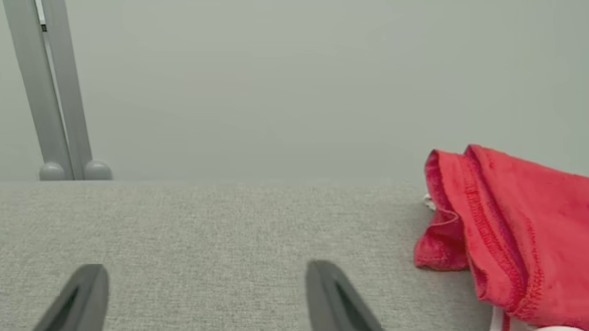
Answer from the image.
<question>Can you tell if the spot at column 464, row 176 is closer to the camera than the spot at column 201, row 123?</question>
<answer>yes</answer>
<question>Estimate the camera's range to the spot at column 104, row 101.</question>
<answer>I'd say 25.9 inches.</answer>
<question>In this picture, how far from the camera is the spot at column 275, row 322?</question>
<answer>9.4 inches.</answer>
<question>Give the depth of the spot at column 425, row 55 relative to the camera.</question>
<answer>Roughly 27.2 inches from the viewpoint.</answer>
